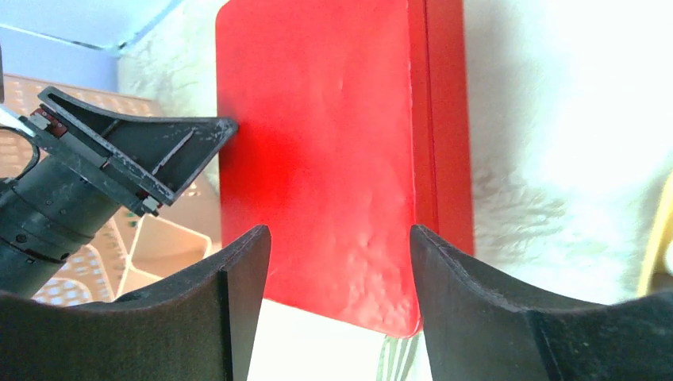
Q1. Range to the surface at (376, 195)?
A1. 0.192 m

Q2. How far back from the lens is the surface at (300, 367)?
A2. 0.339 m

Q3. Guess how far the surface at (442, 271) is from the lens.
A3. 0.102 m

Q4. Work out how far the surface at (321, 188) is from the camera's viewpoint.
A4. 0.221 m

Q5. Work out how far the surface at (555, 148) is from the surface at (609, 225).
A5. 0.050 m

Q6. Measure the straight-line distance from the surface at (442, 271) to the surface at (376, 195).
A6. 0.094 m

